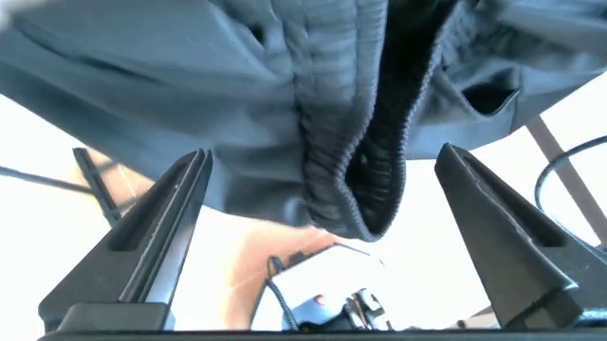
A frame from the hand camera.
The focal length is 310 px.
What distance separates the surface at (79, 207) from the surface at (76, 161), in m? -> 0.170 m.
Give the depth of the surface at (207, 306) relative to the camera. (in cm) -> 112.1 cm.
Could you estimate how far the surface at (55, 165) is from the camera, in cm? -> 109.6 cm.
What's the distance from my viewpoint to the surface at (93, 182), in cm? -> 110.9 cm.
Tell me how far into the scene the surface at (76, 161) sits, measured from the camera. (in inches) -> 43.9 in.
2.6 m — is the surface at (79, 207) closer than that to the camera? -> Yes.
